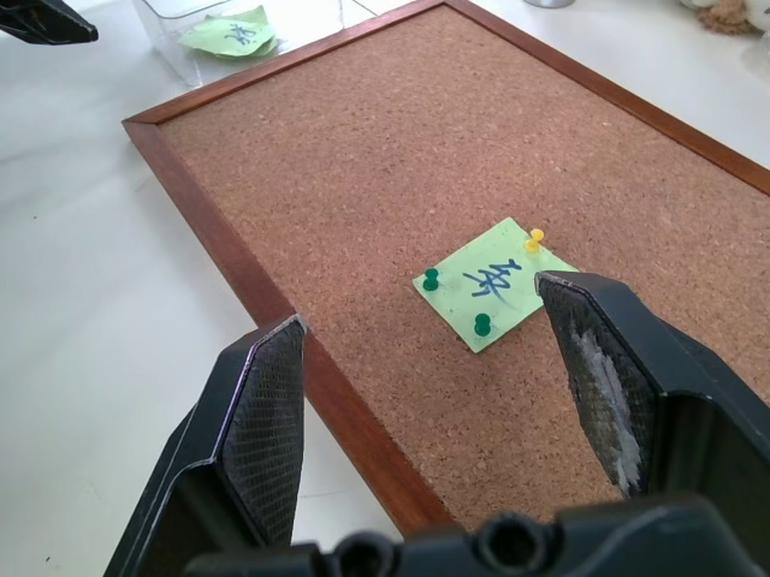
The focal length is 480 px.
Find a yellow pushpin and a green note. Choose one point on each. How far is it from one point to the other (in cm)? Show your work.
Yellow pushpin: pixel (533, 245), depth ≈ 25.9 cm
Green note: pixel (487, 277), depth ≈ 24.9 cm
Gap in the image plane ≈ 3.2 cm
Depth gap = 25.9 - 24.9 = 1.0 cm
Straight-line distance = √(gap in the image plane² + depth gap²) = √(3.2² + 1.0²) = 3.4 cm
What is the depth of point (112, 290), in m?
0.250
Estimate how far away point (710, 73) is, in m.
0.372
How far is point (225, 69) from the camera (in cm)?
35.5
